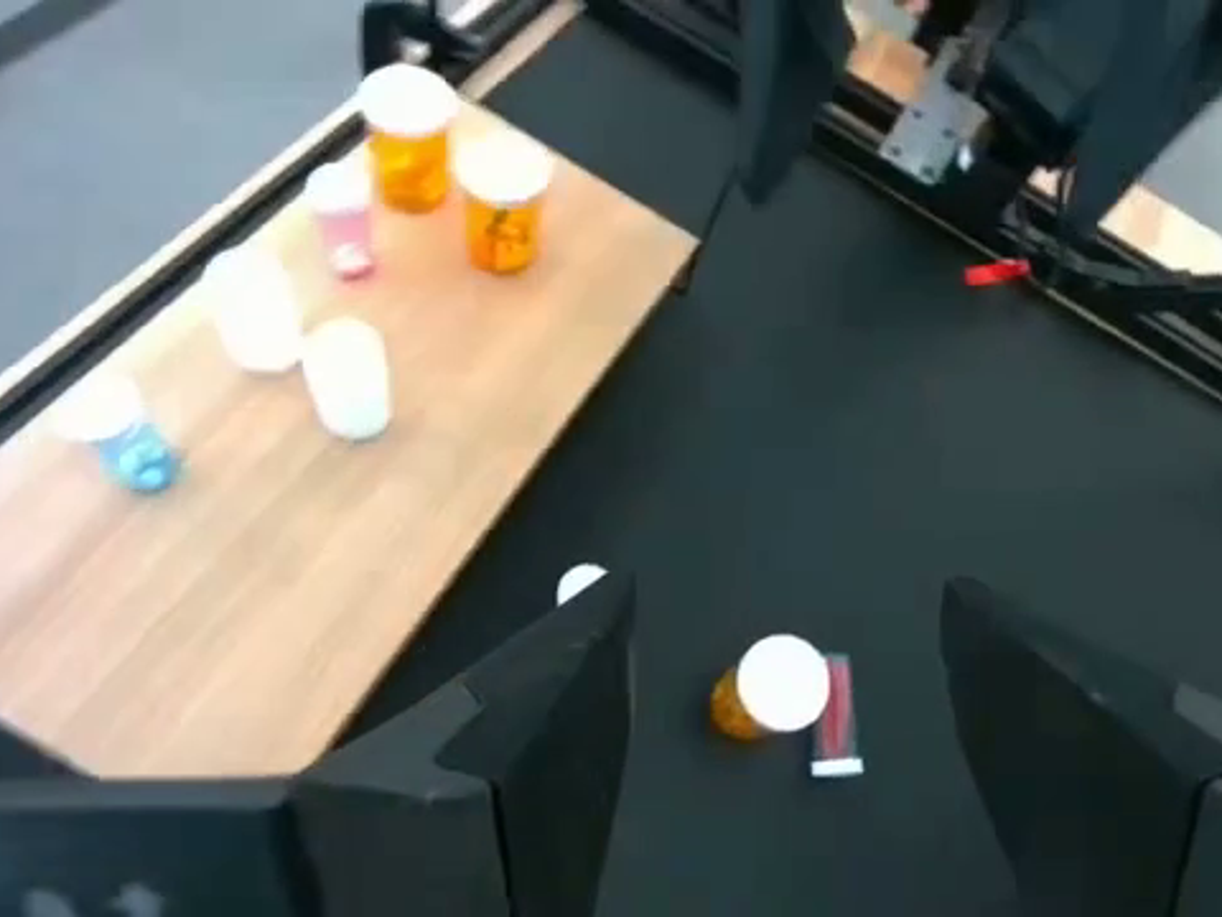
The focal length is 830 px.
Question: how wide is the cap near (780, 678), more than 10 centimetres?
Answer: no

